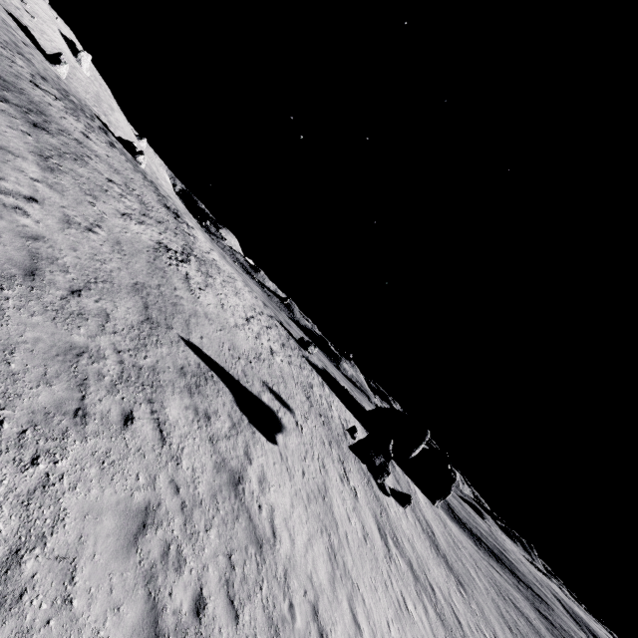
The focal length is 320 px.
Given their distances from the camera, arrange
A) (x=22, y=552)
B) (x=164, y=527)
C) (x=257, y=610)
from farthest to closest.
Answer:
(x=257, y=610) > (x=164, y=527) > (x=22, y=552)

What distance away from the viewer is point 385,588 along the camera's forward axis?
15.1 meters

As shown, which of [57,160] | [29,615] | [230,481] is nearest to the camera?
[29,615]

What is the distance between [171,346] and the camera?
1209 centimetres

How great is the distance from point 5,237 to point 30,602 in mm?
8071

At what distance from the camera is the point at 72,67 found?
54750 millimetres

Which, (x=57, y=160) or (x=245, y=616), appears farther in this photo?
(x=57, y=160)

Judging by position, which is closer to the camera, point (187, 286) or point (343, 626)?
point (343, 626)

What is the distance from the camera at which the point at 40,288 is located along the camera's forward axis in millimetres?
7977

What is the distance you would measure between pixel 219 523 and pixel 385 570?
42.8 feet

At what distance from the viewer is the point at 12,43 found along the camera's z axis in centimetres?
2136

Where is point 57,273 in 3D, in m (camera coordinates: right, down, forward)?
(-7.31, -1.27, 8.91)

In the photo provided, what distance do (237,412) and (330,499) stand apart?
7178 mm

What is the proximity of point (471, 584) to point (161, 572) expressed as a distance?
43314 mm

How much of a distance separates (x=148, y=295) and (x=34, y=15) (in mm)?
71085

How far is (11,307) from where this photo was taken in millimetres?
6855

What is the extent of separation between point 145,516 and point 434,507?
5534cm

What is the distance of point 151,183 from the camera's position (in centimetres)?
2848

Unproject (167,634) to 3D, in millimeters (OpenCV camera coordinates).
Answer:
(-2561, 5351, 5410)

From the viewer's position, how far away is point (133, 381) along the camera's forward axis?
8766mm

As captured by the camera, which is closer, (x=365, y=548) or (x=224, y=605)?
(x=224, y=605)

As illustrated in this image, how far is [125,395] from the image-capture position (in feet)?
26.7

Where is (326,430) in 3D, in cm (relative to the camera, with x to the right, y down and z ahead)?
(57, 846, 2428)
